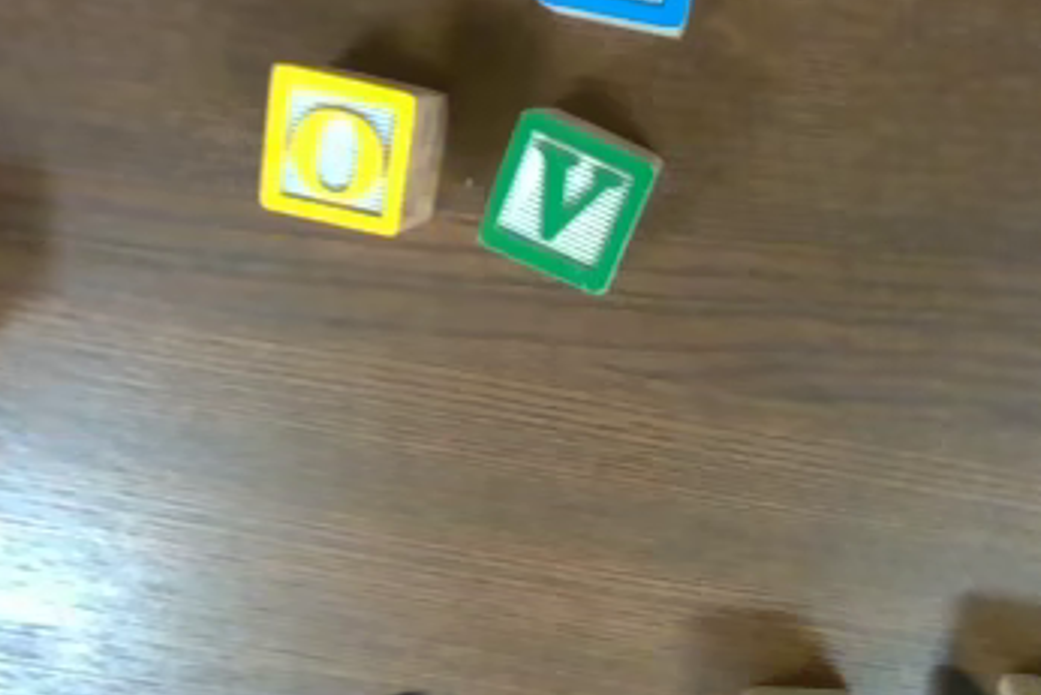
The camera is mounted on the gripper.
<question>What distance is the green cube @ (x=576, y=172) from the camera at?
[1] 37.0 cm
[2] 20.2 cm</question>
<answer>[2] 20.2 cm</answer>
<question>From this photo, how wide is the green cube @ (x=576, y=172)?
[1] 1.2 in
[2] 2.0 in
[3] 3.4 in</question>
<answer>[1] 1.2 in</answer>
